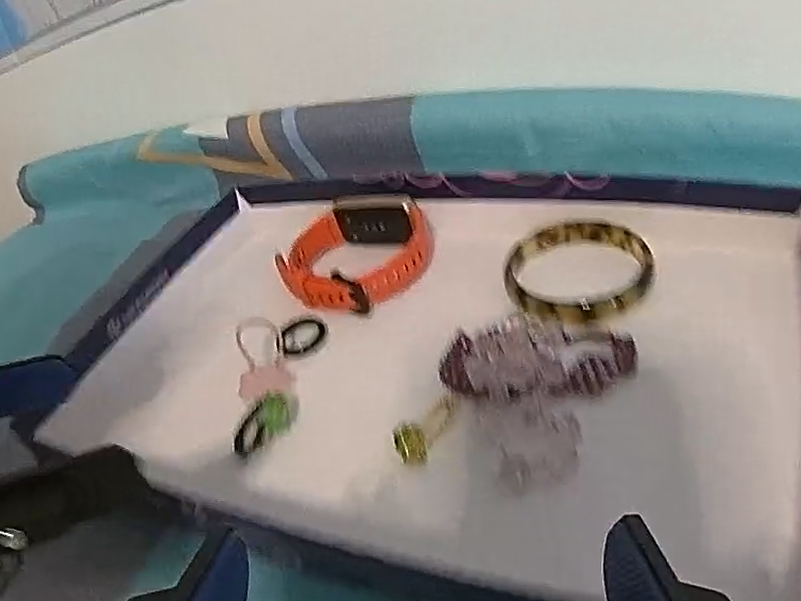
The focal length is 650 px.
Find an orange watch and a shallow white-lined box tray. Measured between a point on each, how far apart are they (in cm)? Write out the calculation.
Orange watch: pixel (361, 218), depth ≈ 30.4 cm
Shallow white-lined box tray: pixel (727, 439), depth ≈ 18.9 cm
Difference in the image plane ≈ 15.6 cm
Depth difference = 30.4 - 18.9 = 11.5 cm
Total distance = sqrt(difference in the image plane^2 + depth difference^2) = sqrt(15.6^2 + 11.5^2) = 19.4 cm
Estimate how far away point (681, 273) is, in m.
0.25
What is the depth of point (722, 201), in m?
0.24
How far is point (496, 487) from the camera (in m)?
0.20
